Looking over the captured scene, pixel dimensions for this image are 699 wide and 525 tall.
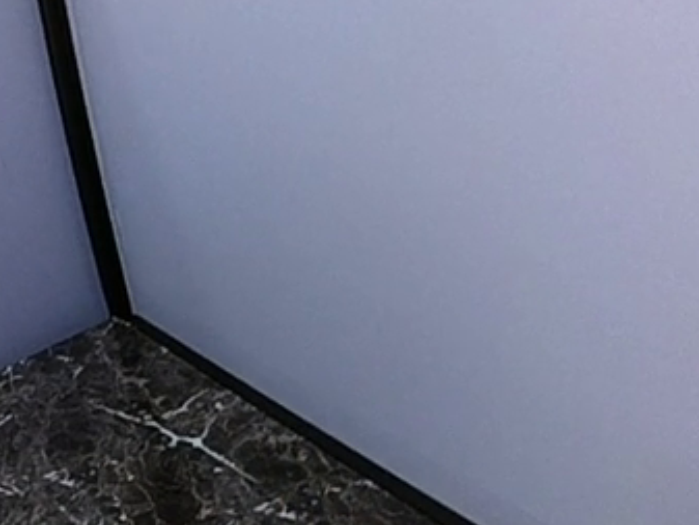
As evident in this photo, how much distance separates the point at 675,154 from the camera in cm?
39.0

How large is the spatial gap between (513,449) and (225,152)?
16.27 inches

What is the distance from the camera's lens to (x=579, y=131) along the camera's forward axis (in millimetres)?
434

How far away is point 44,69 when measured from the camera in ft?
3.03

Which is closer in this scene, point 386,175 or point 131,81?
point 386,175

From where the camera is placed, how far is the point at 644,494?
47.8 centimetres

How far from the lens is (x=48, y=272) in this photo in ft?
3.28

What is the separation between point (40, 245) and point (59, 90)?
23.1 cm

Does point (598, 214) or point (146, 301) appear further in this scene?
point (146, 301)

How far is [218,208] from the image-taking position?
2.570 ft

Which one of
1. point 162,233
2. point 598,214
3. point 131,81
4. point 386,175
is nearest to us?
point 598,214

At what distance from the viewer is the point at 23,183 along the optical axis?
94.1 centimetres

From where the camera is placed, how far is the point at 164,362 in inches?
35.73

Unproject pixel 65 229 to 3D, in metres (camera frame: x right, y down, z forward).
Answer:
(-0.423, -0.057, 1.008)

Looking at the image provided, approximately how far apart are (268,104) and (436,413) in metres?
0.32

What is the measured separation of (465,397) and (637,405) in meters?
0.17

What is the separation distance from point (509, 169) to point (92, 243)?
2.452 feet

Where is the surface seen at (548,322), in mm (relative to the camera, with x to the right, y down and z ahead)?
(145, 41, 502)

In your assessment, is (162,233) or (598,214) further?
(162,233)

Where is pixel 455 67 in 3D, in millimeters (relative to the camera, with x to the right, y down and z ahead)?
(75, -138, 487)

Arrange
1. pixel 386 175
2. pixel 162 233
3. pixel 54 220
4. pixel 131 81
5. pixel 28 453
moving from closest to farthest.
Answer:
pixel 386 175 < pixel 28 453 < pixel 131 81 < pixel 162 233 < pixel 54 220

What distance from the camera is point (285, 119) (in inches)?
25.35

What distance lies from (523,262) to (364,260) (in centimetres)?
17.1
